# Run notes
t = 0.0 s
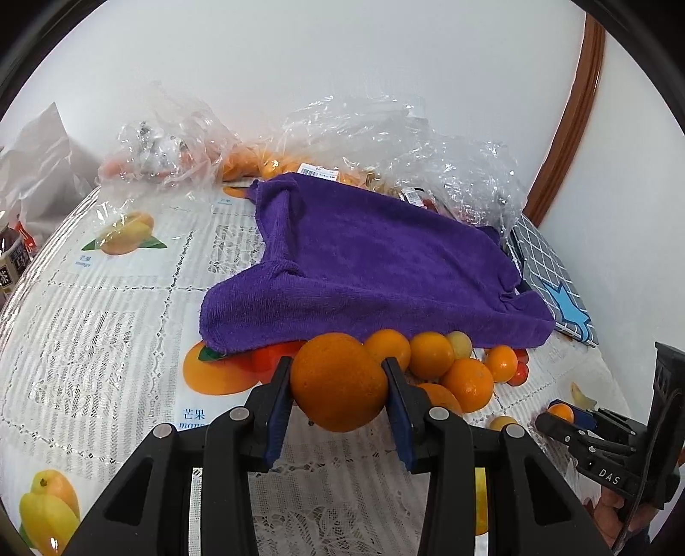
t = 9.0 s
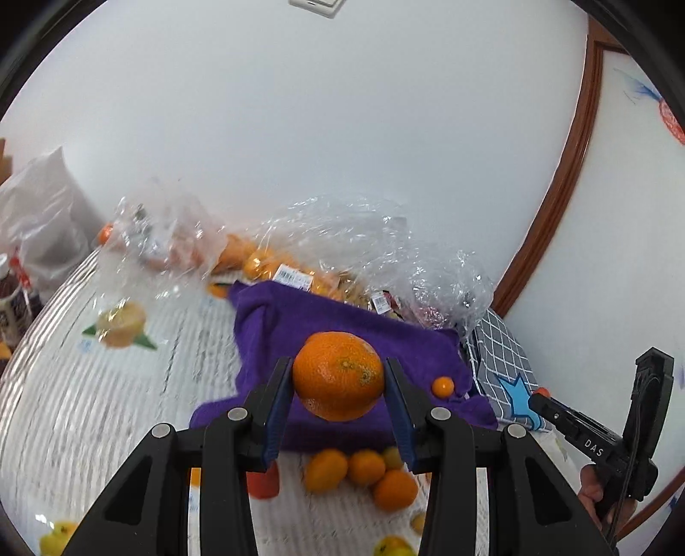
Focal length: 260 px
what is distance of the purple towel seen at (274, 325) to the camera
319mm
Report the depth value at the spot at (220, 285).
341mm
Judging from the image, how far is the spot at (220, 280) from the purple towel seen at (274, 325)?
116mm
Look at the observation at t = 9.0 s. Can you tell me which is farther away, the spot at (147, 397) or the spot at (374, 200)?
the spot at (374, 200)
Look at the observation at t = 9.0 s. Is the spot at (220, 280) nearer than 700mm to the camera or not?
yes
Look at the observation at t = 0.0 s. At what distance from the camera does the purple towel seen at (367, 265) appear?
250mm
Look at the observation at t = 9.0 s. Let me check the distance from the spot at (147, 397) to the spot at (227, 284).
214mm
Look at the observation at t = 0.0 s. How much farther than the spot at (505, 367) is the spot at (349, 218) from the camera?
135mm
